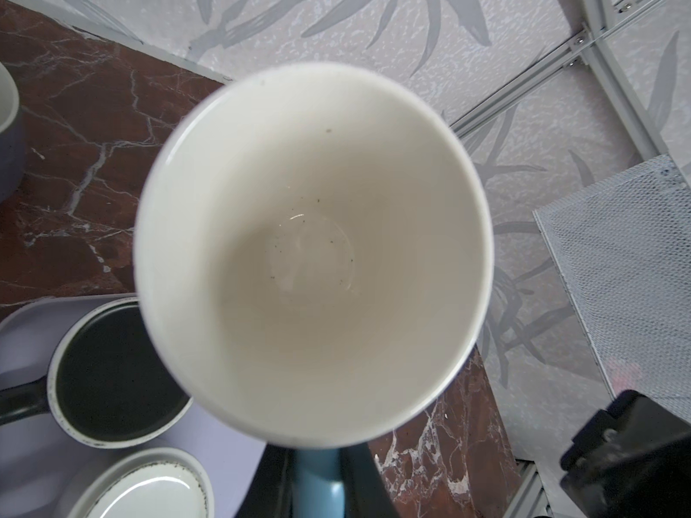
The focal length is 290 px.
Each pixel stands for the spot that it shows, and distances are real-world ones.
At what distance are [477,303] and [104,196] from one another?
332 mm

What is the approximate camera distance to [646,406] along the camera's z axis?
16.3 cm

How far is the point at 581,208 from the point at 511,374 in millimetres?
364

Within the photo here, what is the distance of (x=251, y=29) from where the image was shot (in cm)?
39.6

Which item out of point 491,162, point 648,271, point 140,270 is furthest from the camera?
point 491,162

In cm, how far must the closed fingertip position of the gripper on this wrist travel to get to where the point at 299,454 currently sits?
2.3

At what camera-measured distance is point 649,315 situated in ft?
1.784

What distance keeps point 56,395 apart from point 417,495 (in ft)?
1.463

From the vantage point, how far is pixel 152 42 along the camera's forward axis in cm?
36.4

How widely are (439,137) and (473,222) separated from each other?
21 millimetres

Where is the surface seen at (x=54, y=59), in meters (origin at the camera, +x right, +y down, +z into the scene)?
(-0.294, -0.188, 0.266)

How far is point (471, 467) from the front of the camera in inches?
20.59

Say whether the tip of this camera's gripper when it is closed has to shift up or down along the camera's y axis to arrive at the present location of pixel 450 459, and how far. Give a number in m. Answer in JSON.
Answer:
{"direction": "down", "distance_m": 0.254}

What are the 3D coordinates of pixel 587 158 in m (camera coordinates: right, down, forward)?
(0.470, -0.185, 0.614)

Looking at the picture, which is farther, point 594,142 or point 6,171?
point 594,142

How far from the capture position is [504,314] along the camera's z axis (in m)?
0.716

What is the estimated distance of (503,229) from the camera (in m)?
0.714

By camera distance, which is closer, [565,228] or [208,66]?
[208,66]

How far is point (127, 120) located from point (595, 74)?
0.780 m

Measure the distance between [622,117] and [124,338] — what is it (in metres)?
0.789

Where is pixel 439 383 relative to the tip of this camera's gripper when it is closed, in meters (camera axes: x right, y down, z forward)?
(0.031, -0.024, -0.024)

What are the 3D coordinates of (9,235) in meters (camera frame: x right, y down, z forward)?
(-0.268, -0.018, 0.207)

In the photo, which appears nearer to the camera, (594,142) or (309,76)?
(309,76)

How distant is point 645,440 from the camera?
0.483 feet

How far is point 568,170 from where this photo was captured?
24.99 inches

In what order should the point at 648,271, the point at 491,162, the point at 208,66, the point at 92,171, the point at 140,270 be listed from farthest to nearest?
the point at 491,162 → the point at 648,271 → the point at 208,66 → the point at 92,171 → the point at 140,270

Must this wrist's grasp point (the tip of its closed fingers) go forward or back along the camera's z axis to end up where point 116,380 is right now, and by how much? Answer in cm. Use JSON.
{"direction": "forward", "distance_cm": 6.2}
